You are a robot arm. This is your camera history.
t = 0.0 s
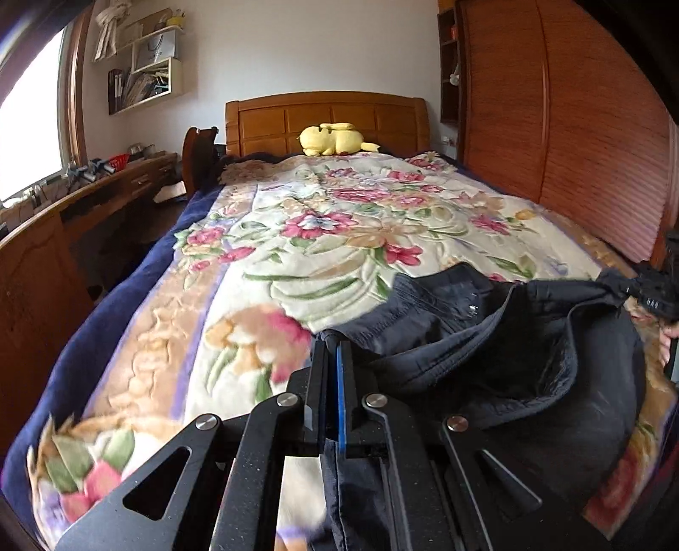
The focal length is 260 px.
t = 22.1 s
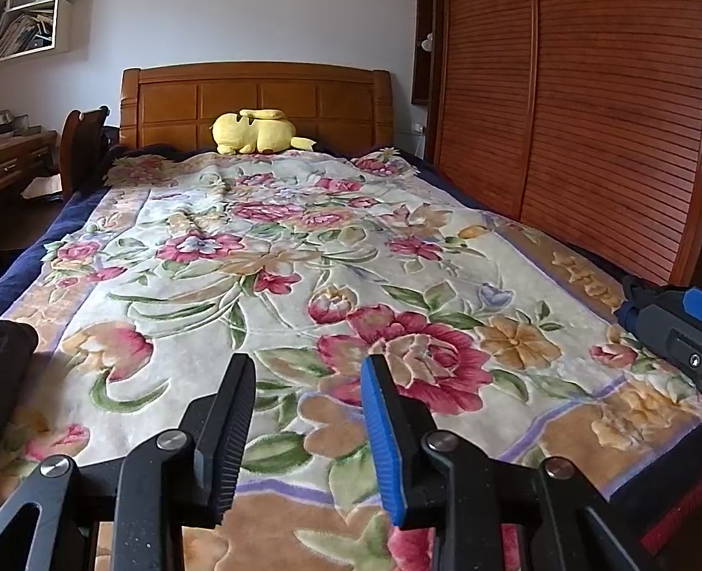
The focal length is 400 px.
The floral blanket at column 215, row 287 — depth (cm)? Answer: 71.9 centimeters
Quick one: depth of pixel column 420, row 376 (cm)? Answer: 55.1 centimeters
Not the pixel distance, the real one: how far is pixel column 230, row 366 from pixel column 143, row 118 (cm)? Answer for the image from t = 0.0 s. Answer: 207.6 centimeters
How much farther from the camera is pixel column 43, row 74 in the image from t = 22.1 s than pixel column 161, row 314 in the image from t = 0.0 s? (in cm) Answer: 103.5 centimeters
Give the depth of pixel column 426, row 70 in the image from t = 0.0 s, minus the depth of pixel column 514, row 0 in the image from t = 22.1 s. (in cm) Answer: 30.7 centimeters
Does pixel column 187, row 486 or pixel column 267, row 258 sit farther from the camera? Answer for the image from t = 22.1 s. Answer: pixel column 267, row 258
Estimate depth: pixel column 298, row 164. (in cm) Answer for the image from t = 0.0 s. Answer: 131.3 centimeters
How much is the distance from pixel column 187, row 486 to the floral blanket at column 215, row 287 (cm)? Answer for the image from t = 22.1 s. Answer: 68.7 centimeters
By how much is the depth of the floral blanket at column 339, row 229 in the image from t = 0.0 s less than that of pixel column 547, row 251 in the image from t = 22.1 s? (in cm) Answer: 25.3 centimeters
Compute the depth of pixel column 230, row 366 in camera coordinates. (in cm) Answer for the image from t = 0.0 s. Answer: 30.8 centimeters
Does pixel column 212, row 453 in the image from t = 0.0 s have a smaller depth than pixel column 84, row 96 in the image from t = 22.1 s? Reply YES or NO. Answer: YES
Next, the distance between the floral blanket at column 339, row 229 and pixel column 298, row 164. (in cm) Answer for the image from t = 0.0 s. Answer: 86.5 centimeters
